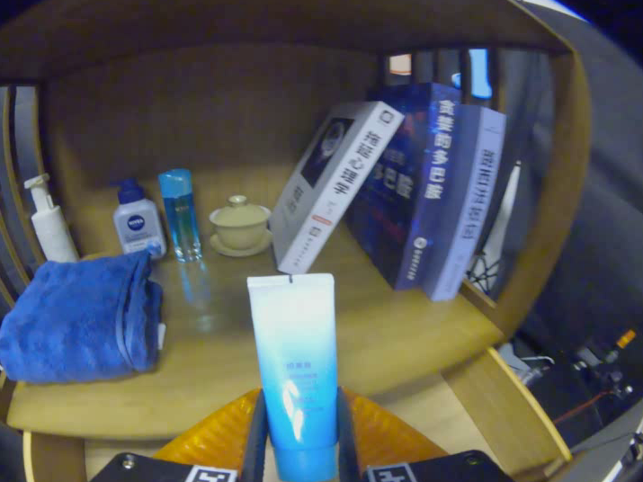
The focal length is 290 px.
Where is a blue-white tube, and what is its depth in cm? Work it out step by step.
Position in the image: (293, 370)
Endpoints: (261, 382), (338, 376)
Size in pixels = sqrt((338 - 261)^2 + (382 - 376)^2) = 77 px
Real size ≈ 3.4 cm
Depth = focal length * real size / size in pixels = 290 * 3.4 / 77 = 12.8 cm
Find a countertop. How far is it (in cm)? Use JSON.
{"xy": [226, 370], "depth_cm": 24.1}
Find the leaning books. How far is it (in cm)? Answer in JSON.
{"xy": [413, 190], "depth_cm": 27.6}
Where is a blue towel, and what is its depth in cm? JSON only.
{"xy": [82, 320], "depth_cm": 19.8}
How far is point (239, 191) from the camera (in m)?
0.432
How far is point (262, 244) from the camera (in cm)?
39.5
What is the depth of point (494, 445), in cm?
25.2
